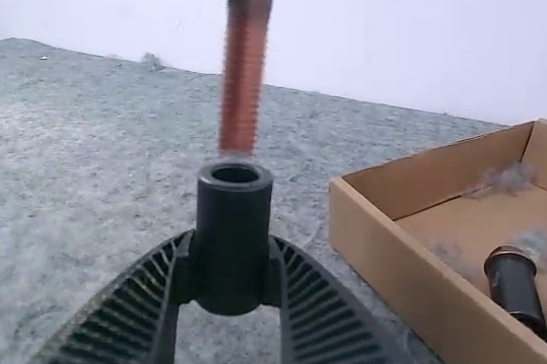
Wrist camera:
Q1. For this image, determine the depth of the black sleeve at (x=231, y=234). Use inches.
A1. 4.5 in.

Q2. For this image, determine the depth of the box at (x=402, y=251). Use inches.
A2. 7.6 in.

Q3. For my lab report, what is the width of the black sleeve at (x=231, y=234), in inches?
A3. 0.8 in.

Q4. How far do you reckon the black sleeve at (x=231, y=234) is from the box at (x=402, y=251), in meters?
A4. 0.108 m.

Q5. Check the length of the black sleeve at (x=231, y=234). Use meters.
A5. 0.041 m.

